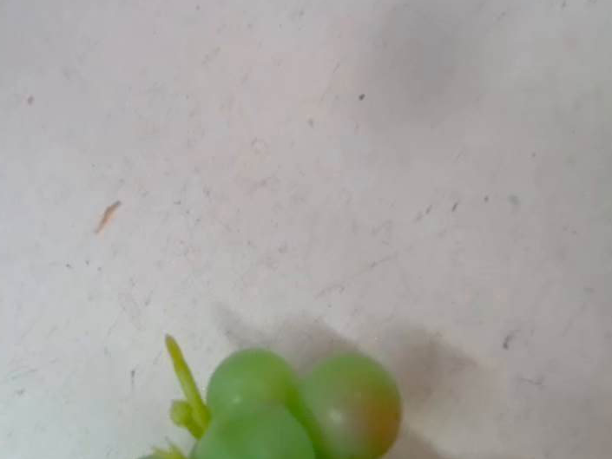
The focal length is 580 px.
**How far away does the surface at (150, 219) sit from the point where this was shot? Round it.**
about 15 cm

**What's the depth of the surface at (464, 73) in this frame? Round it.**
about 15 cm

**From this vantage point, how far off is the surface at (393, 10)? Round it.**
about 16 cm

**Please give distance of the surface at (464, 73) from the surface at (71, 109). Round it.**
about 10 cm

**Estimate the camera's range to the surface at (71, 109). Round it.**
about 16 cm

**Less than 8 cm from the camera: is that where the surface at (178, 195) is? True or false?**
false

